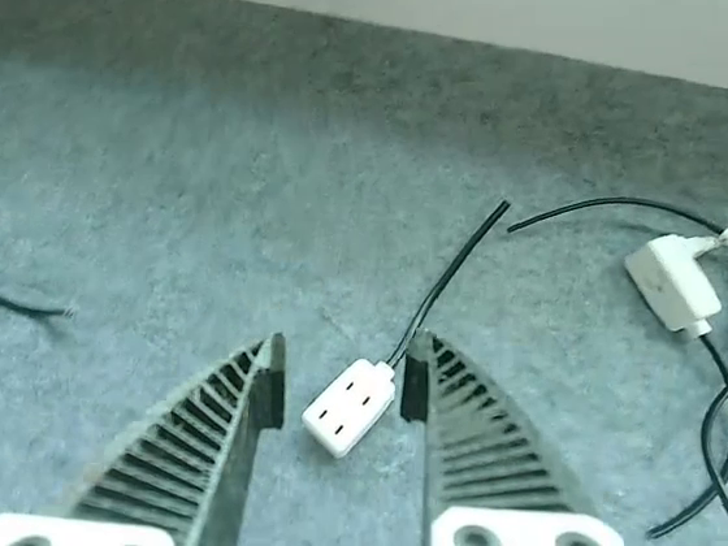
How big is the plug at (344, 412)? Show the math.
Physical span ~ 5.8 cm
Endpoints: (317, 440), (389, 368)
Span in pixels = sqrt((389 - 317)**2 + (440 - 368)**2) = 102 px
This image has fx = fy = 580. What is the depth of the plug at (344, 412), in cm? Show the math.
Depth = focal length * physical span / span in pixels = 580 * 5.8 / 102 = 33.0 cm
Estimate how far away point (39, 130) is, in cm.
45.2
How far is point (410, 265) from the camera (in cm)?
37.5
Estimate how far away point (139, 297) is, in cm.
37.9
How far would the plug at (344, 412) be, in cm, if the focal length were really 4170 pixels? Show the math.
Depth = focal length * physical span / span in pixels = 4170 * 5.8 / 102 = 237.1 cm
